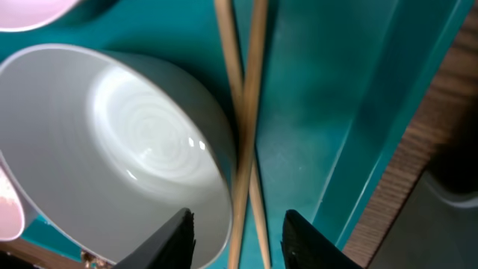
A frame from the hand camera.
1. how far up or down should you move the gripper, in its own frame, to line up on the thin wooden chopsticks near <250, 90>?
up 0.043 m
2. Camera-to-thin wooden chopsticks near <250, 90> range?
0.112 m
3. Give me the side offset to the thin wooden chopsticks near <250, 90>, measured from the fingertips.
right 0.006 m
